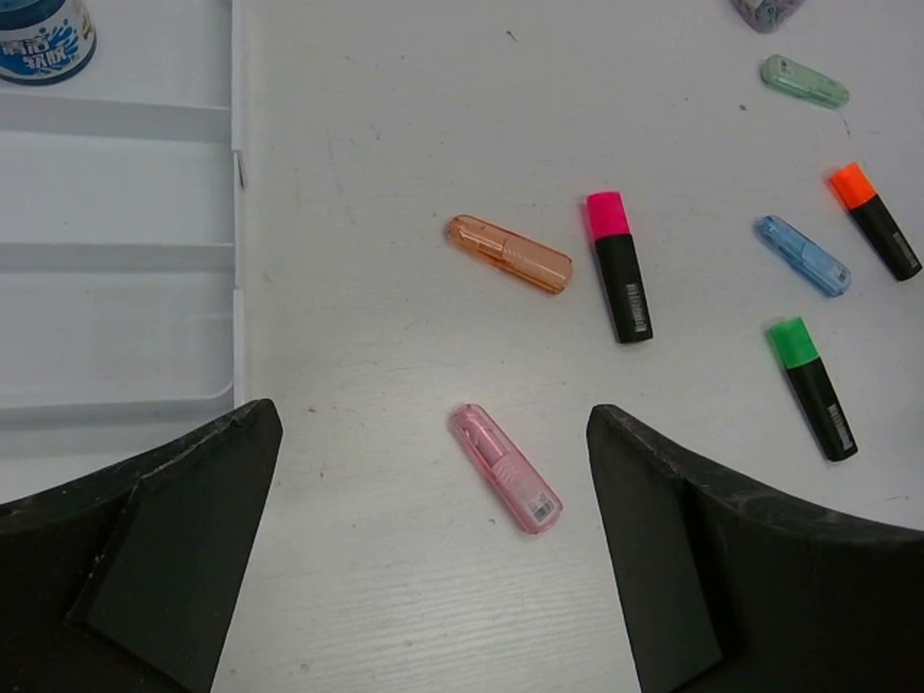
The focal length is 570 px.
1. Which way is the pink marker near [534, 504] from the gripper, left or right? Reply in plain English.
To bring the tool in line with the pink marker near [534, 504], nudge it right.
2. The blue jar near [46, 35]: left or right of the hand? Reply in plain English.
The side of the gripper that the blue jar near [46, 35] is on is the left.
3. what's the forward distance to the pink marker near [534, 504] from the fingertips along the approach axis
Reply in plain English.
Counting only the direction the gripper points, the pink marker near [534, 504] is ahead of the jaw tips by 5.7 centimeters.
4. Along the gripper's pointing direction, would the blue jar near [46, 35] lie beyond a 50 centimeters advance? Return a boolean.
false
